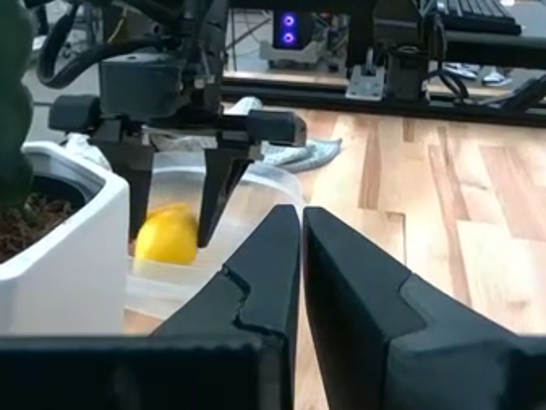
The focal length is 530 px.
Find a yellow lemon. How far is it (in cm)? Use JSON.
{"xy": [167, 239], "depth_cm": 35.2}
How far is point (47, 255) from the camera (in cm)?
19.0
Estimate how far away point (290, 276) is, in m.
0.073
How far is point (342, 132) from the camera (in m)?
0.727
